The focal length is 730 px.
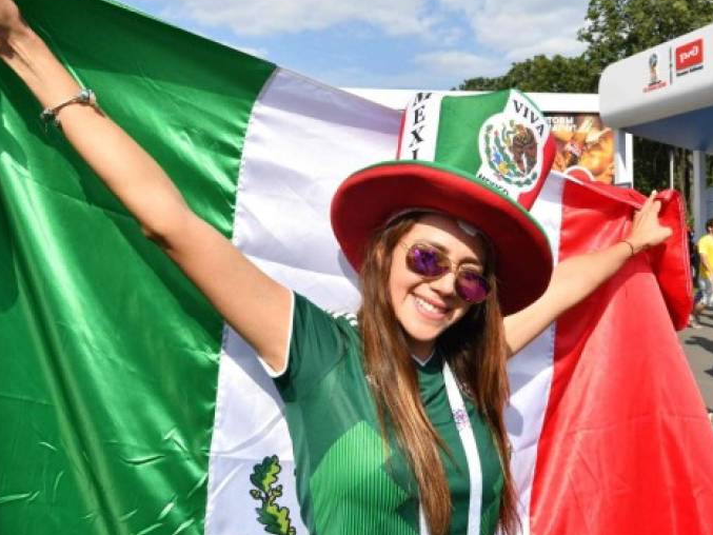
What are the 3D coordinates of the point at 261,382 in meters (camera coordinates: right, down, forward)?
(-0.25, 0.30, 1.92)

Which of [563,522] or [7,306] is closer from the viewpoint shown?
[7,306]

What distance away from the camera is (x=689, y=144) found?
18328 millimetres

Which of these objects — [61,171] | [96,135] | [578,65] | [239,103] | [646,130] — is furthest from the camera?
[578,65]

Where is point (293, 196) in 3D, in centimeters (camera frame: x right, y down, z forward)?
(-18, -20, 206)

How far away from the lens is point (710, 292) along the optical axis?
12.2m

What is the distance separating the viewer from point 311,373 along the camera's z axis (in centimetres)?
143

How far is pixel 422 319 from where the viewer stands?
4.97ft

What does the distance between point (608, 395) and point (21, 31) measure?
1993mm

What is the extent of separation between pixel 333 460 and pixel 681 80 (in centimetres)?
1379

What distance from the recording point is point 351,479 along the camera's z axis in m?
1.37

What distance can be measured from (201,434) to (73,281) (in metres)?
0.49

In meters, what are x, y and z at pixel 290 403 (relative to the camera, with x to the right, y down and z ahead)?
(-0.13, 0.27, 1.48)

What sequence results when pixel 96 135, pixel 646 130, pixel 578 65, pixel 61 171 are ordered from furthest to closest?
pixel 578 65 > pixel 646 130 > pixel 61 171 > pixel 96 135

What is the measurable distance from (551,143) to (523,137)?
0.24 meters

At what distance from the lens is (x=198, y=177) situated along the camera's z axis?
6.20 feet

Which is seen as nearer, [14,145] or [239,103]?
[14,145]

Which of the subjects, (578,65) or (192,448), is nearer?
(192,448)

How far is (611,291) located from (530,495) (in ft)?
2.42

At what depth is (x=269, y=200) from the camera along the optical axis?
2.01m

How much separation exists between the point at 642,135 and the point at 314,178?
53.5ft

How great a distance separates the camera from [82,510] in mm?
1621

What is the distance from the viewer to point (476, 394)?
5.42 ft
